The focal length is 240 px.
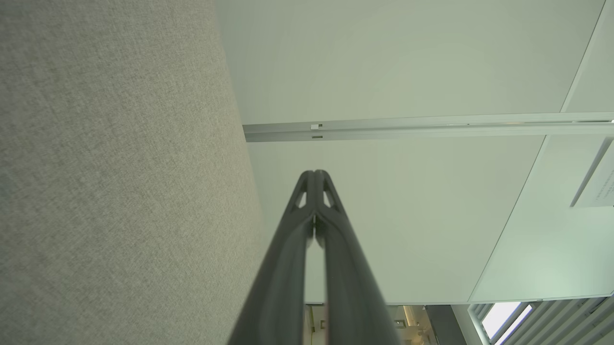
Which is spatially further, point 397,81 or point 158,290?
point 397,81

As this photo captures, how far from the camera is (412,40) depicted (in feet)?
1.870

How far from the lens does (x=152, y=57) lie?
0.612 feet

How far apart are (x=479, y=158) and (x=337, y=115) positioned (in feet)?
1.559

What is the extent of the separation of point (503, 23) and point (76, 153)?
2.684ft

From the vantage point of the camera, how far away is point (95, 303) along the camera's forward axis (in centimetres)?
13.5

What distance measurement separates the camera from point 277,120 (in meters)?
0.716

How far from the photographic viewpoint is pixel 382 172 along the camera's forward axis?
775mm

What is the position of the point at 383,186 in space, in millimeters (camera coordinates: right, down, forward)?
(255, 68, 803)

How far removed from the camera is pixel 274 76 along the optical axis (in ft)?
2.091

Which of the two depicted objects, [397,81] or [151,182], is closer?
[151,182]

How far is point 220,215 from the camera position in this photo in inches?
11.81

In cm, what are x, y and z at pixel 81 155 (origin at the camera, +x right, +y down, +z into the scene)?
(-13.1, -0.6, 12.9)

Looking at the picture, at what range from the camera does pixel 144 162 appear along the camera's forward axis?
17.6cm

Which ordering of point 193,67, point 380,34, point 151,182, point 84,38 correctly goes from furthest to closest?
point 380,34, point 193,67, point 151,182, point 84,38

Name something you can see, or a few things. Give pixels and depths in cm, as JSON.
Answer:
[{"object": "pale rail", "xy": [431, 127], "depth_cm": 68.9}]

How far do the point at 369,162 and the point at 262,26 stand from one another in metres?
0.491

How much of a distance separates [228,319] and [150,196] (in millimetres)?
221
